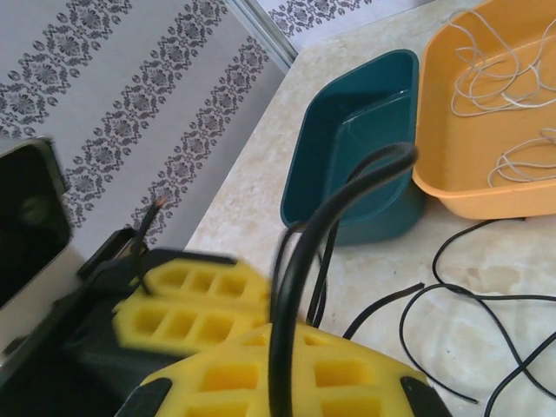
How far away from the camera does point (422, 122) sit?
1.116ft

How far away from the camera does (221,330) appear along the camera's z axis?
0.115m

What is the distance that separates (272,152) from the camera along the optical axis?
62.6 cm

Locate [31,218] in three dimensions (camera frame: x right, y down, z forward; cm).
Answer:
(-8.3, 0.2, 11.3)

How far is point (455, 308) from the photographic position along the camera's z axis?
0.291m

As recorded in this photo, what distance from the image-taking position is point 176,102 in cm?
67.0

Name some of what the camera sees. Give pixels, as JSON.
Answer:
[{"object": "black cable", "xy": [304, 252]}]

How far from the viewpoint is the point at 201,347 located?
104 mm

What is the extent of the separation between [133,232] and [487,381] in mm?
269

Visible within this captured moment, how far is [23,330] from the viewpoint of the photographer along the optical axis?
0.130m

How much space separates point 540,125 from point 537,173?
0.178ft

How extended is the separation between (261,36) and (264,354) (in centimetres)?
80.5

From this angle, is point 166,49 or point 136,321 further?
point 166,49

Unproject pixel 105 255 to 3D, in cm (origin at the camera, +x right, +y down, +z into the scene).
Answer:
(-8.1, 2.0, 15.9)

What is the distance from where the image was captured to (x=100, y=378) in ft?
0.385

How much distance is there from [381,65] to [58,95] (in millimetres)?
502

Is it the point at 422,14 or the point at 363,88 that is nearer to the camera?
the point at 363,88

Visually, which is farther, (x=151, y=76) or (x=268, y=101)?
(x=268, y=101)
